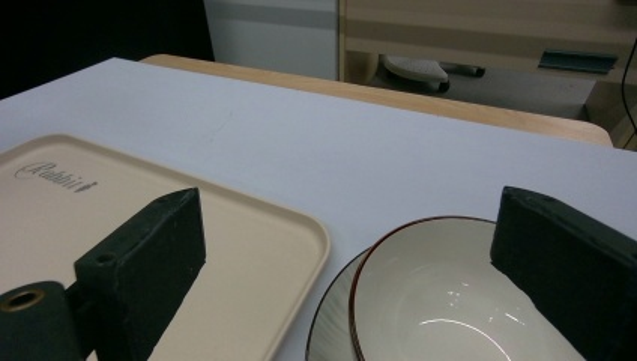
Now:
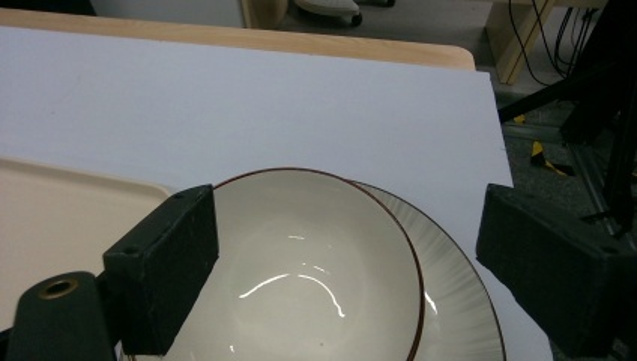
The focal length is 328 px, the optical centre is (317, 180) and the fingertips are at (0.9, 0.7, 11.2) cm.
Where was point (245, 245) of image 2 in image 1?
[412, 287]
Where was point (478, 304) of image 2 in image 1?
out of view
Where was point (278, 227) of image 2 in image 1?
[445, 273]
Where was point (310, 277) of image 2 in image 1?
[469, 325]
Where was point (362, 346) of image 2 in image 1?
out of view
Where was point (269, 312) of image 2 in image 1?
[430, 353]
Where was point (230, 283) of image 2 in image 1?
[397, 317]
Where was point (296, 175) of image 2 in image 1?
[470, 224]
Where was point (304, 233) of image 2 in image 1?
[469, 281]
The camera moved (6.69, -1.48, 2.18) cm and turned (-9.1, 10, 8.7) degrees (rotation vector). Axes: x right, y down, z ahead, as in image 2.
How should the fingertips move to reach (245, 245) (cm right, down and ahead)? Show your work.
Match in image 1: (412, 287)
Lens distortion: small
Without the rotation = (412, 287) rotated by (9.1, -10, -8.7) degrees = (360, 219)
Shift in x = 360 − 245 = 115 px
Pixels from centre = 360 − 317 = 43 px
Depth = (focal length × move right − pixels from centre × move ahead) / shift = (328 × 6.69 − 43 × 2.18) / 115 = (2194.32 − 93.74) / 115 = 2100.58 / 115 = 18.3 cm
Right of the camera = (x − centre x) × depth / focal length = (245 − 317) × 18.3 / 328 = -4.0 cm
Down from the camera = (y − centre y) × depth / focal length = (245 − 180) × 18.3 / 328 = 3.6 cm
From the fingertips = (right, down, depth) − fingertips = (-4.0, 3.6, 18.3) − (0.9, 0.7, 11.2) = (-4.9, 2.9, 7.1) cm
If I closed now, would that point be between the fingertips? no
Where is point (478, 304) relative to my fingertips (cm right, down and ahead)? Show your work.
Match in image 1: out of view, so can't triangulate
Depth ≈ 17.2 cm
Right of the camera = (x − centre x) × depth / focal length = (478 − 317) × 17.2 / 328 = 8.4 cm
Down from the camera = (y − centre y) × depth / focal length = (304 − 180) × 17.2 / 328 = 6.5 cm
From the fingertips = (right, down, depth) − fingertips = (8.4, 6.5, 17.2) − (0.9, 0.7, 11.2) = (7.5, 5.8, 6.0) cm
If I closed now, would that point be between the fingertips? no
